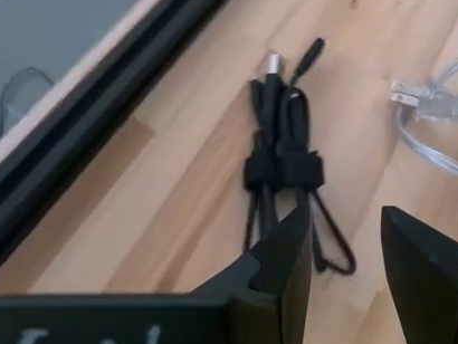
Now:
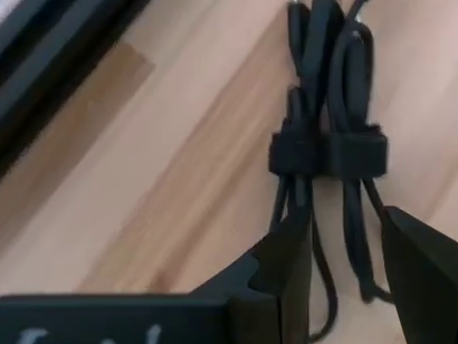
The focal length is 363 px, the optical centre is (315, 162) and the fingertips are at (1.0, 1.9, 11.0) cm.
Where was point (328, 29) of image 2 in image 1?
[277, 93]
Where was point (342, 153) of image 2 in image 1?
[294, 167]
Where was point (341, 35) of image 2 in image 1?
[284, 96]
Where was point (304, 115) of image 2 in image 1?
[265, 147]
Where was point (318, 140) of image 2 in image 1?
[276, 164]
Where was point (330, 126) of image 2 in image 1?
[283, 152]
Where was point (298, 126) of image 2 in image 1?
[261, 156]
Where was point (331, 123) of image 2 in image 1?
[284, 150]
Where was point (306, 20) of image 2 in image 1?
[262, 89]
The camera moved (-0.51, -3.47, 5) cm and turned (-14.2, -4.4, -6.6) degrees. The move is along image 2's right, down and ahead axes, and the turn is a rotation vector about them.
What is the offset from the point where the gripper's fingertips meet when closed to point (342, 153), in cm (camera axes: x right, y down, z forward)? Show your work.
Match in image 1: (294, 167)
Lens distortion: small
Without the rotation = (294, 167) rotated by (14.2, 4.4, 6.6) degrees = (327, 75)
Shift in y = 75 - 153 = -78 px
Pixels from centre = 75 - 162 = -87 px
Depth = (focal length * move down - pixels from centre * move ahead) / shift = (363 * (-3.47) - (-87) * 5) / (-78) = (-1259.61 - (-435)) / (-78) = -824.61 / (-78) = 10.6 cm
Right of the camera = (x - centre x) * depth / focal length = (342 - 315) * 10.6 / 363 = 0.8 cm
Down from the camera = (y - centre y) * depth / focal length = (153 - 162) * 10.6 / 363 = -0.3 cm
From the fingertips = (right, down, depth) - fingertips = (0.8, -0.3, 10.6) - (1.0, 1.9, 11.0) = (-0.2, -2.2, -0.4) cm
Is that point where the fingertips would close? no
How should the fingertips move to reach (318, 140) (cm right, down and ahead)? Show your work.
Match in image 1: (276, 164)
Lens distortion: small
Without the rotation = (276, 164) rotated by (14.2, 4.4, 6.6) degrees = (309, 70)
Shift in y = 70 - 140 = -70 px
Pixels from centre = 70 - 162 = -92 px
Depth = (focal length * move down - pixels from centre * move ahead) / shift = (363 * (-3.47) - (-92) * 5) / (-70) = (-1259.61 - (-460)) / (-70) = -799.61 / (-70) = 11.4 cm
Right of the camera = (x - centre x) * depth / focal length = (318 - 315) * 11.4 / 363 = 0.1 cm
Down from the camera = (y - centre y) * depth / focal length = (140 - 162) * 11.4 / 363 = -0.7 cm
From the fingertips = (right, down, depth) - fingertips = (0.1, -0.7, 11.4) - (1.0, 1.9, 11.0) = (-0.9, -2.6, 0.4) cm
Is that point where the fingertips would close? no
